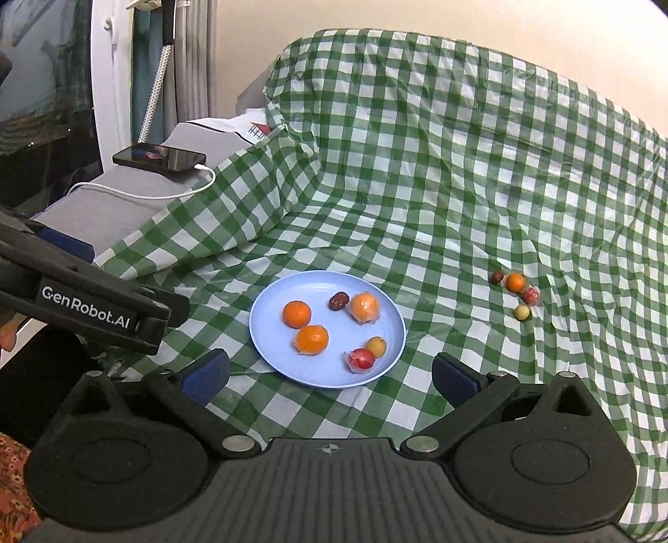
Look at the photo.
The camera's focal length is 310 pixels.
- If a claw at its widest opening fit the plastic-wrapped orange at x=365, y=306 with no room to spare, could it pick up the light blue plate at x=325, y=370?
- no
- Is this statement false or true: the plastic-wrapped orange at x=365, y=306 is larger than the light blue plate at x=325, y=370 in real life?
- false
